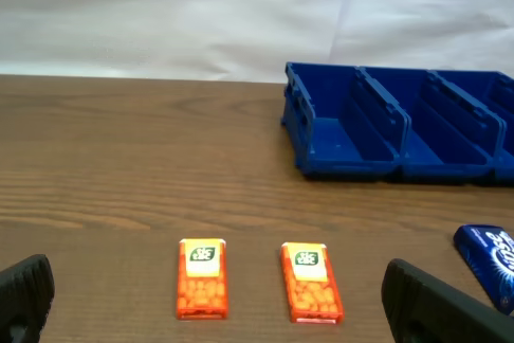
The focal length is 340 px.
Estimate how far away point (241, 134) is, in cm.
45.9
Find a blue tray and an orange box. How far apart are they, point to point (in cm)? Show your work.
Blue tray: at (419, 124), depth ≈ 46.9 cm
Orange box: at (202, 268), depth ≈ 26.9 cm
Difference in the image plane ≈ 32.2 cm
Depth difference = 46.9 − 26.9 = 20.0 cm
Distance = √(difference in the image plane² + depth difference²) = √(32.2² + 20.0²) = 37.9 cm
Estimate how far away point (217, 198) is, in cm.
35.4
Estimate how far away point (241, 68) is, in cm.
59.0
